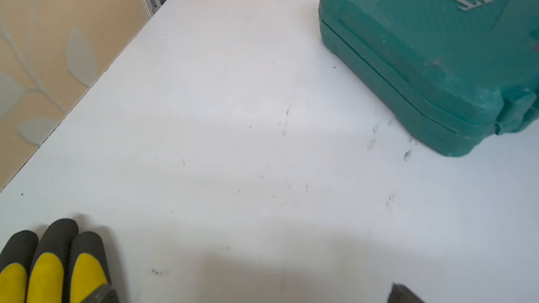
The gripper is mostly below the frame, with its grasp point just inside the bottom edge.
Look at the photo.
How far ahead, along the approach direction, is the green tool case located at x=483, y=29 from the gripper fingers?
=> 12.9 cm.
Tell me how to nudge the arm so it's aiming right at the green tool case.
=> 15.3 cm to the right, 7.2 cm up.
